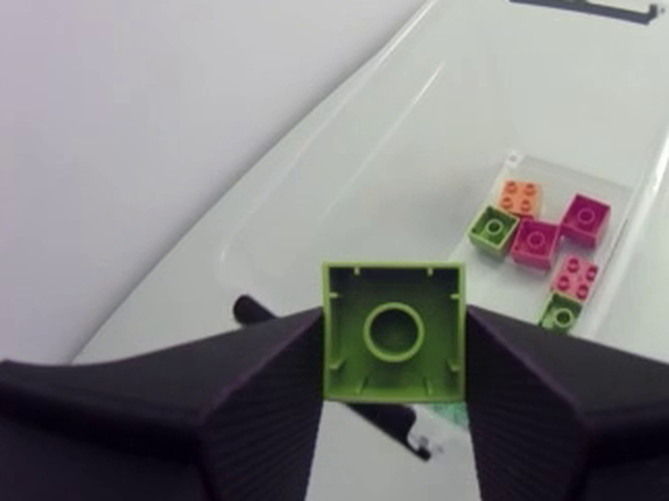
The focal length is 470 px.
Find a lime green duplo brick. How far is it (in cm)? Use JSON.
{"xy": [394, 332], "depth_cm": 10.3}
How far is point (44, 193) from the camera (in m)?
0.397
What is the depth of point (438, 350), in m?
0.102
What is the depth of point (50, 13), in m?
0.331
